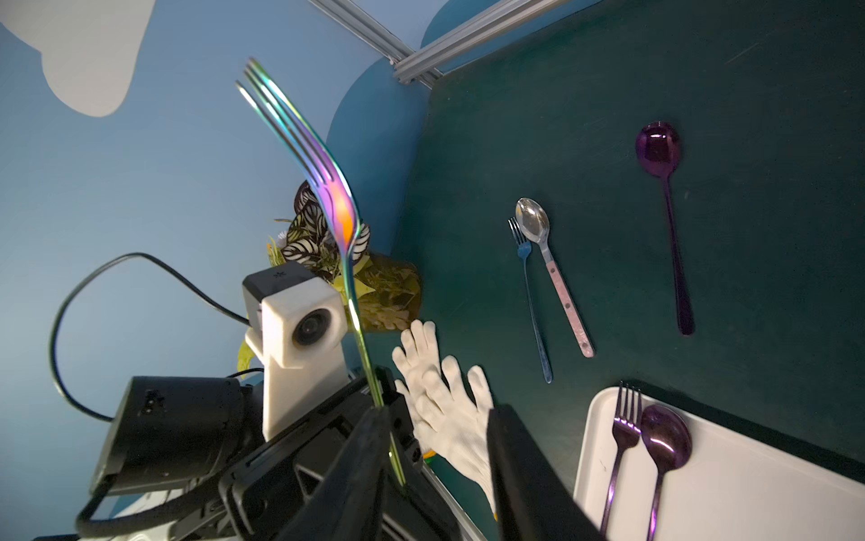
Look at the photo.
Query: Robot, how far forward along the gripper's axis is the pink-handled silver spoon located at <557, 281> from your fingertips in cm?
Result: 27.7
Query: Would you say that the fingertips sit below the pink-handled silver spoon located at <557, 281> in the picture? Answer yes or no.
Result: yes
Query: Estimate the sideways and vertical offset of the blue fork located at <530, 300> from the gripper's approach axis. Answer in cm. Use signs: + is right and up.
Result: 13.2, -14.9
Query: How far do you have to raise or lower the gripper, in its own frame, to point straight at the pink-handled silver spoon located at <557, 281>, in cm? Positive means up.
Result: -11.0
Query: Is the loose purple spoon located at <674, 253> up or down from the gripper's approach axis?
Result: down
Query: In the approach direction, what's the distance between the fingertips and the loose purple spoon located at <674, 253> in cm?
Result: 22.0
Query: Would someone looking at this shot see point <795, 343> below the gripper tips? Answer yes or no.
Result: no
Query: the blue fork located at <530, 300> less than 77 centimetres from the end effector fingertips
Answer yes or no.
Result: yes
